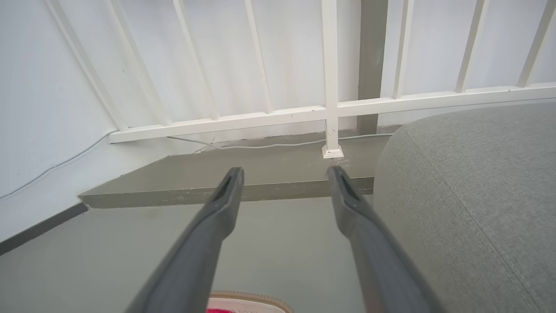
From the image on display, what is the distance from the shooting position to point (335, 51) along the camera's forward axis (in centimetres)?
58.6

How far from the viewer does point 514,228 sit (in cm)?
18.7

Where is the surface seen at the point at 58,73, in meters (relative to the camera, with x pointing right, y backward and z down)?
(-0.709, -0.659, -0.271)

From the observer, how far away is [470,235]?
212 mm

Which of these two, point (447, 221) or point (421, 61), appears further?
point (421, 61)

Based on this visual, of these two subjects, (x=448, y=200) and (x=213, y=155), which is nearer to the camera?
(x=448, y=200)

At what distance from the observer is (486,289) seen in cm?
18.1

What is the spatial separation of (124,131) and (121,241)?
15.61 inches

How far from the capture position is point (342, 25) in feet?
2.517

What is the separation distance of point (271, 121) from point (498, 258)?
0.603m

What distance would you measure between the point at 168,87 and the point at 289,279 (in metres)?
0.892

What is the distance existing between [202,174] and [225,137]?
0.266 meters

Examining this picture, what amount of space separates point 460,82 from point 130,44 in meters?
0.977

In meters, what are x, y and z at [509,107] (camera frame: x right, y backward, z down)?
(0.386, -0.334, -0.082)

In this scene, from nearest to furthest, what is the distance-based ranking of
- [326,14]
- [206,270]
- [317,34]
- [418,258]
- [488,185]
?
[206,270], [488,185], [418,258], [326,14], [317,34]

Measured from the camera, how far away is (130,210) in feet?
2.646

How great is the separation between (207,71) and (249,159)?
1.348ft

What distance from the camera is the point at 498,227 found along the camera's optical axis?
19.6 cm

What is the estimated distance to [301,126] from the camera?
3.109ft

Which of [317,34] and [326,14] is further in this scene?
[317,34]

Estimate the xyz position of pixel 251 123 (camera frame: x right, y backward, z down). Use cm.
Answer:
(-8.4, -71.9, -11.1)

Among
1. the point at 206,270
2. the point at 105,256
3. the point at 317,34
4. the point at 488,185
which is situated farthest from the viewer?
the point at 317,34

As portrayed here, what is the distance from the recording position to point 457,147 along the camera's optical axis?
289 millimetres
